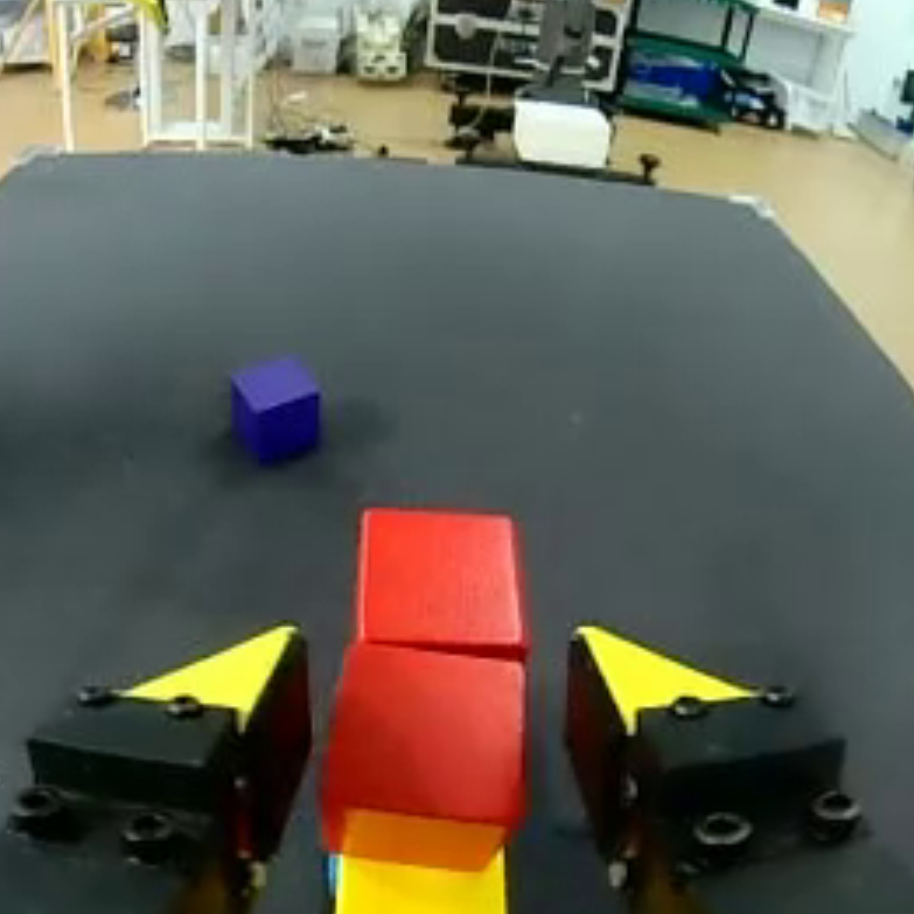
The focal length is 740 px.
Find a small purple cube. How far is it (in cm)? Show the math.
Pixel: (274, 397)
Edge pixels: (266, 362), (290, 457)
Span in the image = √((290 - 266)² + (457 - 362)²) = 98 px
Real span ≈ 4.3 cm
Distance from the camera = focal length · real span / span in the image = 740 · 4.3 / 98 = 32.5 cm
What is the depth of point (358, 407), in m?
0.35
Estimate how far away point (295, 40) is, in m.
3.63
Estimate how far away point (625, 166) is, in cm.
290.9
